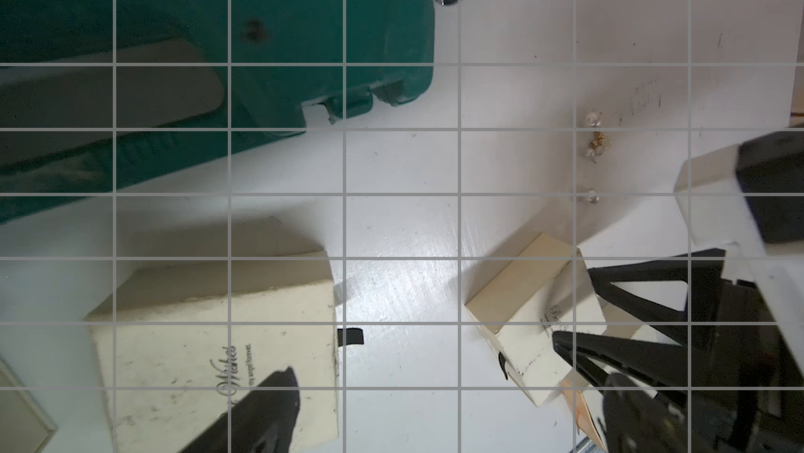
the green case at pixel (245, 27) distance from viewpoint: 92 millimeters
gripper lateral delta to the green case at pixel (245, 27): left 59 millimeters
